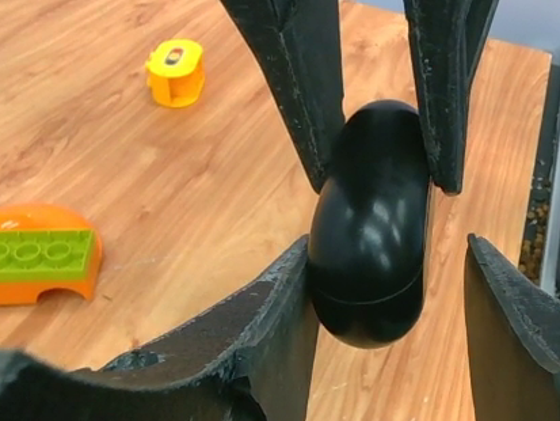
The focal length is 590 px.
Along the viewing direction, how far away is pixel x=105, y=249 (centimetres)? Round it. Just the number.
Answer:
41
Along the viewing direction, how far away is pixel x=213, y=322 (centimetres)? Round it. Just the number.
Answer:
10
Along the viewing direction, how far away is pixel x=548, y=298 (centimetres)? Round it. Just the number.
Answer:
10
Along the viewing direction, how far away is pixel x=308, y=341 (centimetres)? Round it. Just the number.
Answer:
13
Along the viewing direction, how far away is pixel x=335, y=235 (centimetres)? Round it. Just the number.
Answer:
11
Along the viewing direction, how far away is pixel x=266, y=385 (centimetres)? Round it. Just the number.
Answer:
8
